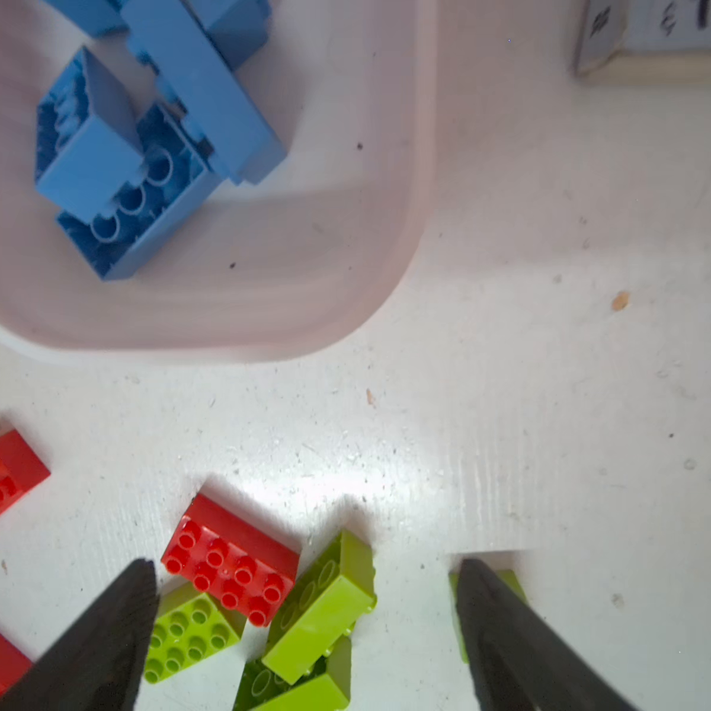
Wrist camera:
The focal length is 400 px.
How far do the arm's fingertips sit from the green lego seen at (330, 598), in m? 0.101 m
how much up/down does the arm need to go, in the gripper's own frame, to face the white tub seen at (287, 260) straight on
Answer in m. Up 0.042 m
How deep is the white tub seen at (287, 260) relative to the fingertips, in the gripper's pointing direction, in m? 0.115 m
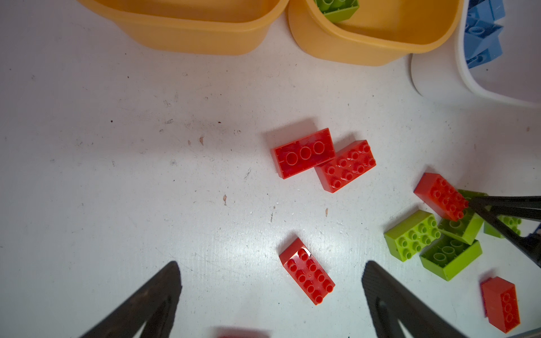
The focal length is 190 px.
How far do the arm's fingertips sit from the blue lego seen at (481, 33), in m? 0.310 m
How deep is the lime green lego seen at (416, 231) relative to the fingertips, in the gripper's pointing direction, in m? 0.116 m
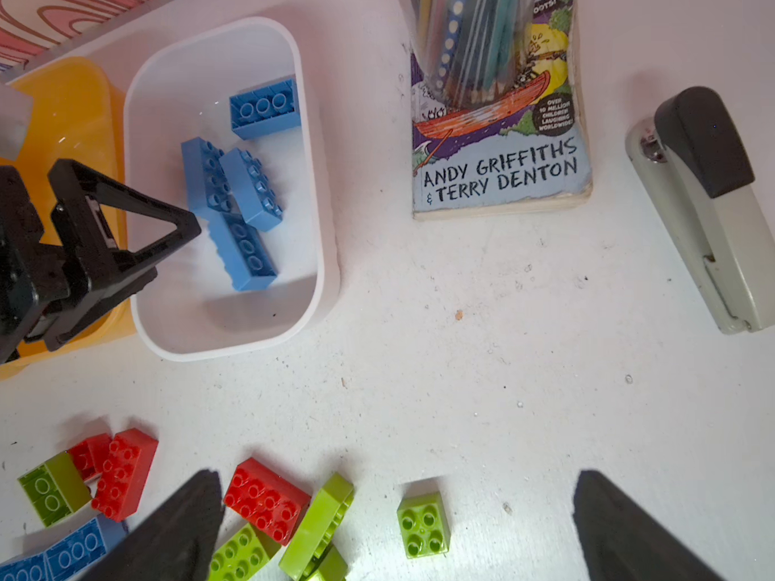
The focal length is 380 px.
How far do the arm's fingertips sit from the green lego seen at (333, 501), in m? 0.219 m
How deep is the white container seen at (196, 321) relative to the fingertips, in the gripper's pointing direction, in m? 0.227 m
